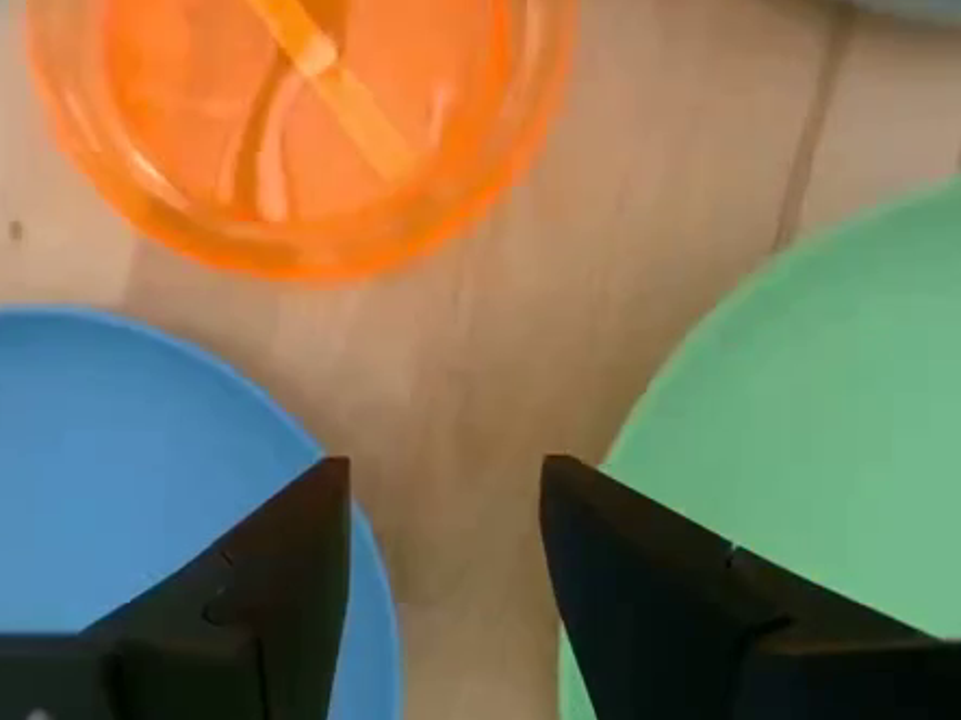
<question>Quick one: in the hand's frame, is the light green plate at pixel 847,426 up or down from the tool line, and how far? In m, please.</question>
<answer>It's 0.029 m down in the gripper's frame.</answer>
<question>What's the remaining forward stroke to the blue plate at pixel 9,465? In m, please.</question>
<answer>The blue plate at pixel 9,465: 0.088 m.</answer>
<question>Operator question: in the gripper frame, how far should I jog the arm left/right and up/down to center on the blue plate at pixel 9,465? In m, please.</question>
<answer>It's 0.120 m to the left and 0.040 m down in the gripper's frame.</answer>
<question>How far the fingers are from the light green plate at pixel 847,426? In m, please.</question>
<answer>Distance is 0.161 m.</answer>
